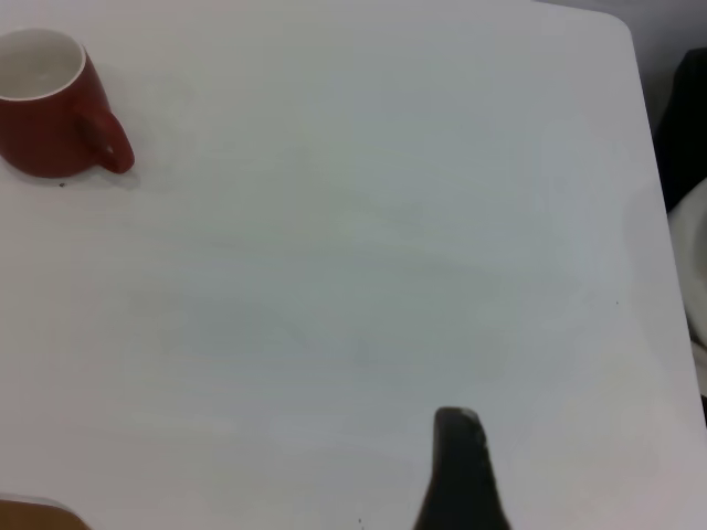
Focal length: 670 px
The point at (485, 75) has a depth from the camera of 67.3cm.
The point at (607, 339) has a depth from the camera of 52.8cm.
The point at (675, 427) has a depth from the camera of 49.4cm.
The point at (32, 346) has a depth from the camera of 48.5cm.
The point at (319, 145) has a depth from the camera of 60.8cm.
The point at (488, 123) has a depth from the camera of 63.9cm.
